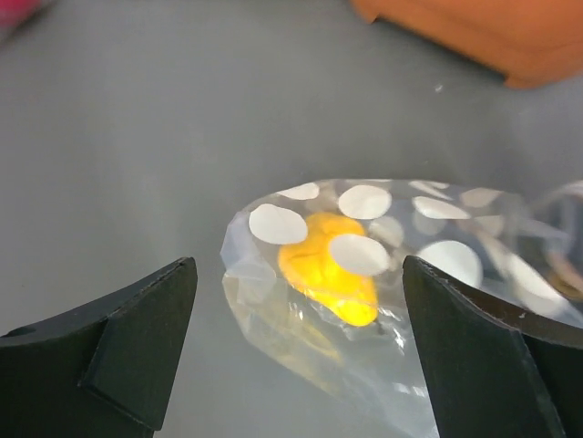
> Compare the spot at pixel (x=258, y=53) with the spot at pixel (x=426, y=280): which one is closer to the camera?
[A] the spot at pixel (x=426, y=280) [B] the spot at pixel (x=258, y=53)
A
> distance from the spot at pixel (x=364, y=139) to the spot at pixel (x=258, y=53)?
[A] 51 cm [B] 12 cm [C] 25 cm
B
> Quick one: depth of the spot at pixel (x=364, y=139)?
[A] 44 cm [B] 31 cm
B
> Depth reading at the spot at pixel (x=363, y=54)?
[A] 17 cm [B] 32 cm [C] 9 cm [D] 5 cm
B
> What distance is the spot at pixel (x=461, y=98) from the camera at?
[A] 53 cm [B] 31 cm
B
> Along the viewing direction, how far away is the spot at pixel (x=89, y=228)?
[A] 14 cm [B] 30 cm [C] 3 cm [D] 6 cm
B
